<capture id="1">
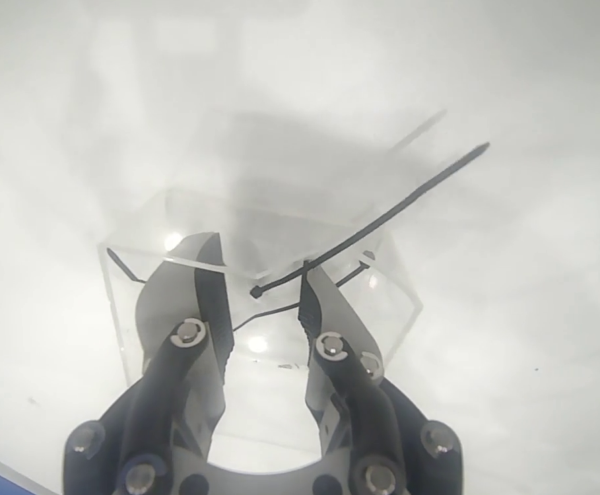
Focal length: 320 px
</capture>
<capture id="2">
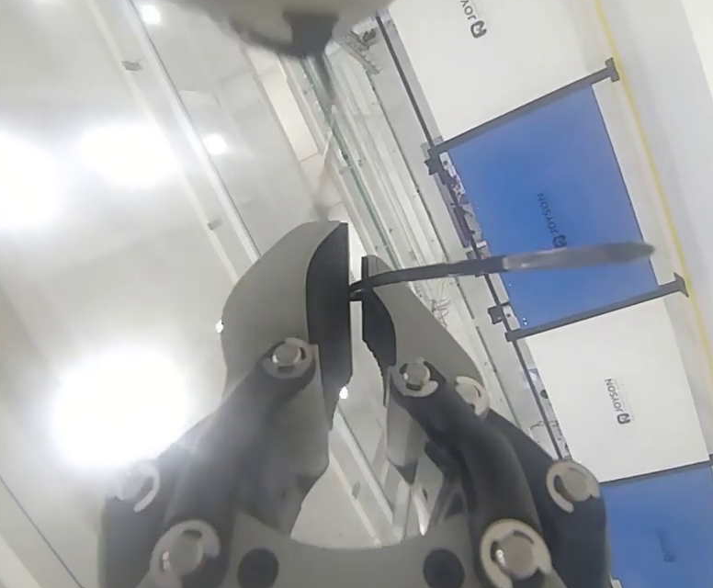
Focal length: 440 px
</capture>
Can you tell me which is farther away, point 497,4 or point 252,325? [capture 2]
Point 497,4.
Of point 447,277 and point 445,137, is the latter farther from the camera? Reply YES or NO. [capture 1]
NO.
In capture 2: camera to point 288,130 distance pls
Roughly 5171 millimetres.
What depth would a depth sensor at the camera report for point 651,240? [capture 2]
Roughly 2849 millimetres.
